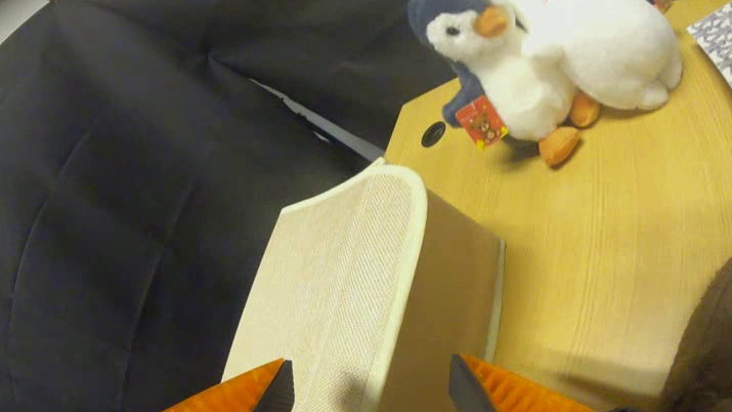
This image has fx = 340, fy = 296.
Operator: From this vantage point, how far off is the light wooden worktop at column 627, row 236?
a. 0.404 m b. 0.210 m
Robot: b.
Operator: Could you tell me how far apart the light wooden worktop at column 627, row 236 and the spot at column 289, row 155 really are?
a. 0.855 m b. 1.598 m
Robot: a.
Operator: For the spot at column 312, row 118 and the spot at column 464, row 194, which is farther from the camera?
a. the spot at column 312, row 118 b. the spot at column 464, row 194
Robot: a.
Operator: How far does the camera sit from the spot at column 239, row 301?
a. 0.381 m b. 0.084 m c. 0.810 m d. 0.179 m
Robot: c.
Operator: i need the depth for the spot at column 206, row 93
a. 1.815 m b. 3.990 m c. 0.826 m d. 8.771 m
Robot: c.
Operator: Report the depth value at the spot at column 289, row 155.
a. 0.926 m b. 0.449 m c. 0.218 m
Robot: a.
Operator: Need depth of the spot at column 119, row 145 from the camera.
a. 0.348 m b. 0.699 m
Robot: b.
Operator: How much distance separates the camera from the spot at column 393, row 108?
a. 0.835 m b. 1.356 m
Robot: a.
